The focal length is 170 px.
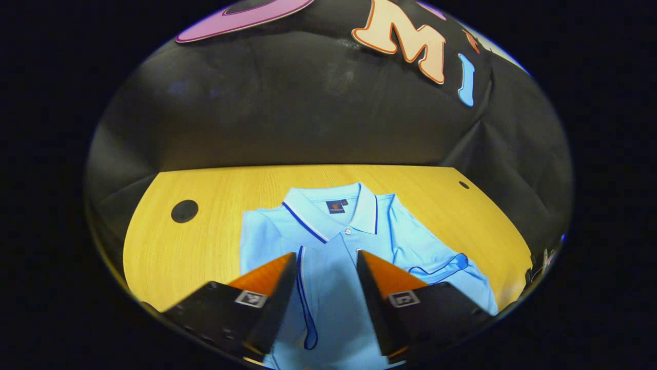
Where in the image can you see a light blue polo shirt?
[333,241]

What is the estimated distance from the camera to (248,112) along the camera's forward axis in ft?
0.736

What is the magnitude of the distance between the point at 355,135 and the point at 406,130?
14.5 cm

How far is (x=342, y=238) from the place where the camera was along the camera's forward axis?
21.0cm

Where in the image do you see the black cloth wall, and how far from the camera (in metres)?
(308, 113), 0.262 metres

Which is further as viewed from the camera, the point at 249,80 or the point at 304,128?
the point at 304,128

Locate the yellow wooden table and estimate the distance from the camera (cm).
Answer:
[205,246], 14.2 cm

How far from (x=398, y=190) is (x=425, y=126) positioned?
23.0cm

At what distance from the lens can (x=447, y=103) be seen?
325mm

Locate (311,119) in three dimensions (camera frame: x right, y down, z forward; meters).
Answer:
(-0.031, -0.146, 0.273)

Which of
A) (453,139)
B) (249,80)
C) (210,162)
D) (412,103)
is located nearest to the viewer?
(249,80)

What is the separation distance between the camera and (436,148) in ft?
1.453

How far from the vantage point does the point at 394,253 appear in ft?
0.660

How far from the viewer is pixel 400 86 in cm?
26.2

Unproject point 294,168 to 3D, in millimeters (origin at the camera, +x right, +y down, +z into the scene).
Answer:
(-69, -48, 320)

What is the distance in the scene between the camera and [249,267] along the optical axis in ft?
0.473

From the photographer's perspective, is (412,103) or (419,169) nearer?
(412,103)

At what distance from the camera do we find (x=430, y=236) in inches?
9.10

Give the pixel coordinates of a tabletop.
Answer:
[184,211]

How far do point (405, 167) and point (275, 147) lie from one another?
0.352m

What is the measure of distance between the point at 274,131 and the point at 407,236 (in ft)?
0.977
